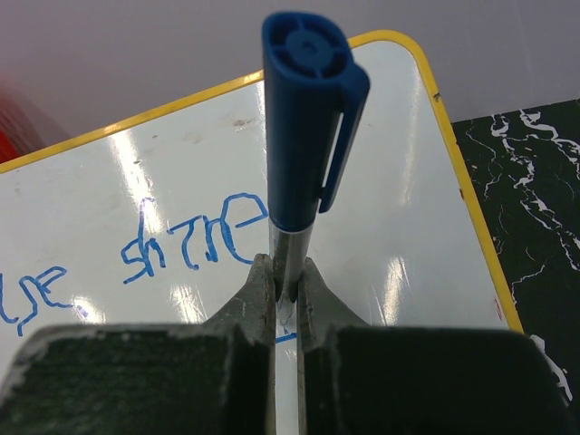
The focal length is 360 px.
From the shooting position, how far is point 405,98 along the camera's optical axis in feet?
0.65

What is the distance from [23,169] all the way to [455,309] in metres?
0.28

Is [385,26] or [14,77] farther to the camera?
[14,77]

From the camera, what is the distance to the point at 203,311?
20.0 cm

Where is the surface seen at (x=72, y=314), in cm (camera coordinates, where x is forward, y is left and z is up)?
(21.2, 13.3, -5.6)

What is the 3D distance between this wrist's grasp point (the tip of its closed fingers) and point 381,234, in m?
0.07

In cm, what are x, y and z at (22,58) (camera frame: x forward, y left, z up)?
(48.8, 37.7, 22.6)

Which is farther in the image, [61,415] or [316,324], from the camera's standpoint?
[316,324]

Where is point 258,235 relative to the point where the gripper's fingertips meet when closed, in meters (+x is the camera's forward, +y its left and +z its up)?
(0.052, 0.018, 0.012)

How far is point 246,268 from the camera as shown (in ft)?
0.65

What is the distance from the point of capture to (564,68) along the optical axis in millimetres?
417

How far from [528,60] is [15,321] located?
0.55 meters

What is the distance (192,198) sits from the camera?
0.691 ft

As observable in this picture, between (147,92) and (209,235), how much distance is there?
0.39m

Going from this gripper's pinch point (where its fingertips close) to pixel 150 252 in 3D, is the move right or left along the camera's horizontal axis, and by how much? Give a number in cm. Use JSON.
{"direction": "left", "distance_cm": 8.3}

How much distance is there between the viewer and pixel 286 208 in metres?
0.07

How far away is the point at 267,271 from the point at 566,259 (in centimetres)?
29.0

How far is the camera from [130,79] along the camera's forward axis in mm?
493

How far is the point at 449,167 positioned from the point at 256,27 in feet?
1.11

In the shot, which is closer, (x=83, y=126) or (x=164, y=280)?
(x=164, y=280)

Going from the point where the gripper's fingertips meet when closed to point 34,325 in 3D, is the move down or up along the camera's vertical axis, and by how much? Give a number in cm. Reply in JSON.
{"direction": "down", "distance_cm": 4.4}

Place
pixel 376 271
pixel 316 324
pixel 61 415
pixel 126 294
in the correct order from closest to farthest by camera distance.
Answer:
pixel 61 415
pixel 316 324
pixel 376 271
pixel 126 294

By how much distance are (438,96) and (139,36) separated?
410 millimetres

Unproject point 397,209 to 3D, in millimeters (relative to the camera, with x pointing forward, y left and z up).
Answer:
(192, -56, 6)

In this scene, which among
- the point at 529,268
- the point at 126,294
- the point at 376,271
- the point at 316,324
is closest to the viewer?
the point at 316,324

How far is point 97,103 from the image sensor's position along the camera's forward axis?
52.7cm

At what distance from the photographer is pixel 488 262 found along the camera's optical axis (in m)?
0.18
